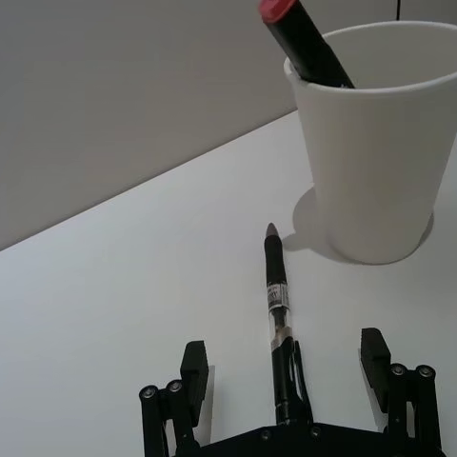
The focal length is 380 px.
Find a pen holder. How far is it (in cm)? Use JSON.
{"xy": [382, 144], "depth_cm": 16.8}
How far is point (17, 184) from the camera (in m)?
0.283
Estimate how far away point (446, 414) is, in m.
0.177
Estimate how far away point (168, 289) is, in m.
0.246
